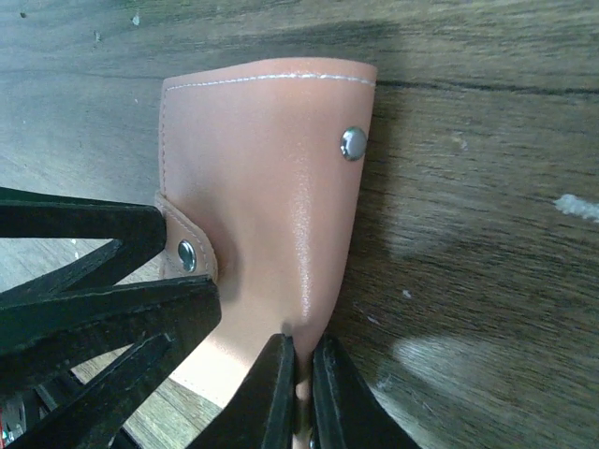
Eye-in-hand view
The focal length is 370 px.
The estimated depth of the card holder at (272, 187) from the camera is 0.083 m.
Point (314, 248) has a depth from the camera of 0.079 m.
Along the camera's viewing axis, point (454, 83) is 0.075 m out.
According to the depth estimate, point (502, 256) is 0.074 m from the camera.
